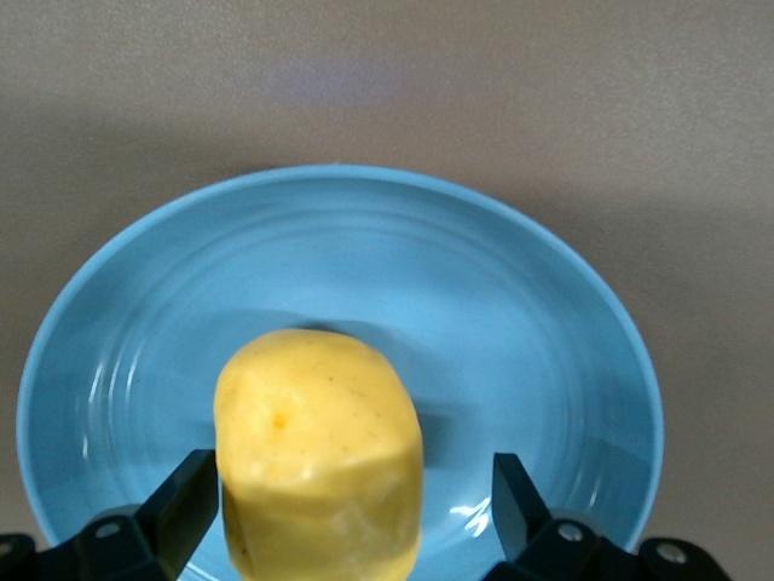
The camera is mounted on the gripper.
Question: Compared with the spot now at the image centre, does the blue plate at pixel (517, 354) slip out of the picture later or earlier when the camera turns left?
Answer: earlier

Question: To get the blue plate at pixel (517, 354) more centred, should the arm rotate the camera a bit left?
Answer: no

